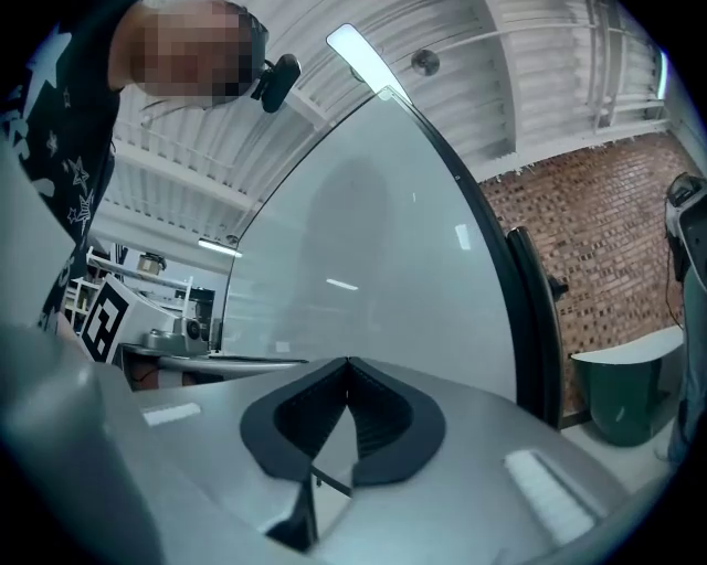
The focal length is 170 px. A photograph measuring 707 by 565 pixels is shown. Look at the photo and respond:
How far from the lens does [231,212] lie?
5.907 feet

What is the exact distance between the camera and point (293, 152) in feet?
3.928

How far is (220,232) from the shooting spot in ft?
6.900

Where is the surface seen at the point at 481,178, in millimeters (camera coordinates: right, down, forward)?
(1182, -933, 1205)

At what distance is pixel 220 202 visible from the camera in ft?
5.348

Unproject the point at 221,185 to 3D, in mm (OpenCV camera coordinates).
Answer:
(-1464, -1014, 1417)

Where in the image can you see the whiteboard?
[365, 265]

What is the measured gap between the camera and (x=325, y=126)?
0.986 metres

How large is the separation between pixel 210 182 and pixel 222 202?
345 mm

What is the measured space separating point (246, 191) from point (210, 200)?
51.9 centimetres

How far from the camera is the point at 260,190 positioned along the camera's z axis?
1637mm

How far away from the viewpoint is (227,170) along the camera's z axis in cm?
130.5

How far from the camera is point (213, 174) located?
1.298 meters
